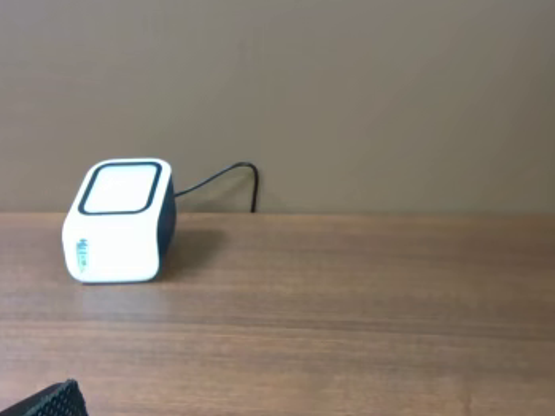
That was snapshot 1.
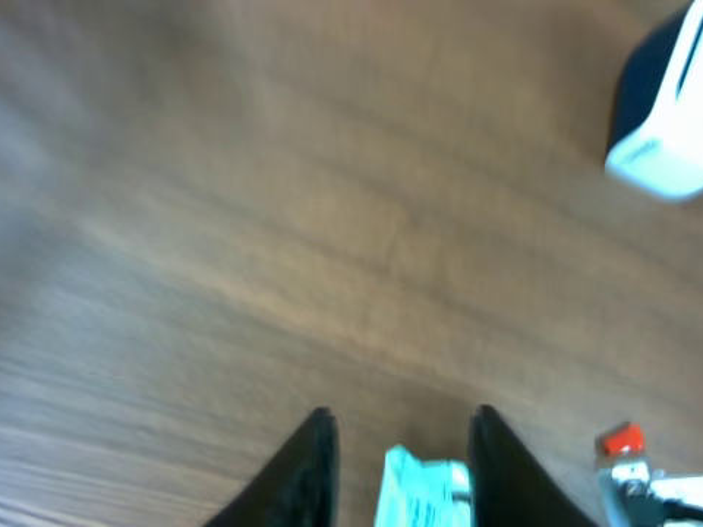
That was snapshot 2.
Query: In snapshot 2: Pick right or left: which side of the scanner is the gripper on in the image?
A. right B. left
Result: B. left
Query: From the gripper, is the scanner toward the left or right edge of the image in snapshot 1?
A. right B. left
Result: B. left
